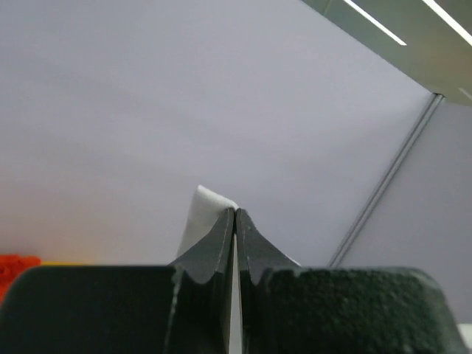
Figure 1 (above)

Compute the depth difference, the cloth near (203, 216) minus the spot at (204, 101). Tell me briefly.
Approximately -59.9 centimeters.
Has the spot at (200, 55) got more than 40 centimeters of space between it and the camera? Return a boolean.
True
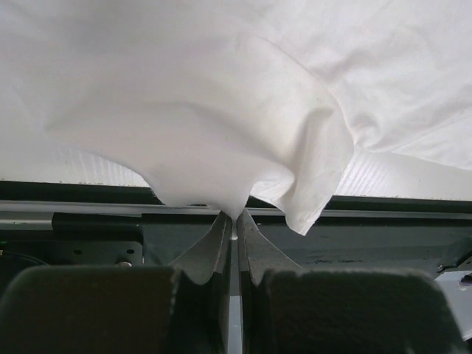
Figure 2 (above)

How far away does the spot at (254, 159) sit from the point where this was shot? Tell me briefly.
Depth: 18.6 centimeters.
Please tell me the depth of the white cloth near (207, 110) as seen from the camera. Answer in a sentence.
I'd say 16.9 centimeters.
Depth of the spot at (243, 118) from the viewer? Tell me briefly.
Approximately 17.6 centimeters.
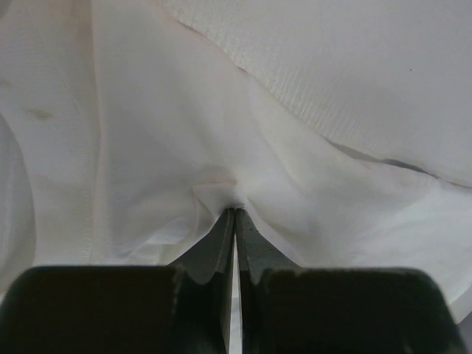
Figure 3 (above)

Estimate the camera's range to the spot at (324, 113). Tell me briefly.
15.9 centimeters.
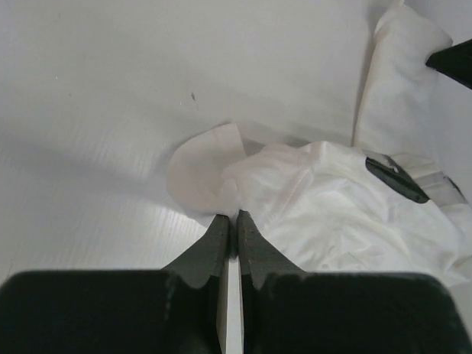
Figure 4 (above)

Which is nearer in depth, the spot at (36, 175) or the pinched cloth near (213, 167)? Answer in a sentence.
The spot at (36, 175) is in front.
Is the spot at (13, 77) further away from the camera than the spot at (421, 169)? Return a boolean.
False
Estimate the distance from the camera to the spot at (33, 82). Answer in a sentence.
The spot at (33, 82) sits about 21.0 centimeters away.
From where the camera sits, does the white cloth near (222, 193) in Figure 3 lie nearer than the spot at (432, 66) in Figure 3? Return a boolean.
True
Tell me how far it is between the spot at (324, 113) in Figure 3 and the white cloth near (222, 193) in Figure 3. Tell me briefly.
Somewhere around 7.1 centimeters.
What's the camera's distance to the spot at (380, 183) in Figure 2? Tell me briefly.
Maybe 24.6 centimeters.
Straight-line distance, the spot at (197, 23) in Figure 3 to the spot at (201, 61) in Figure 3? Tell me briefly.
Just about 1.3 centimeters.
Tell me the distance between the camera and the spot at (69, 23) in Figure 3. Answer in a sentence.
It's 9.3 centimeters away.
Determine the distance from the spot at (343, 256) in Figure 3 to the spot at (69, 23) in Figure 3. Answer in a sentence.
It's about 24.7 centimeters.
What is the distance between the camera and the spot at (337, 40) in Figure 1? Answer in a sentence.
I'd estimate 80.1 centimeters.
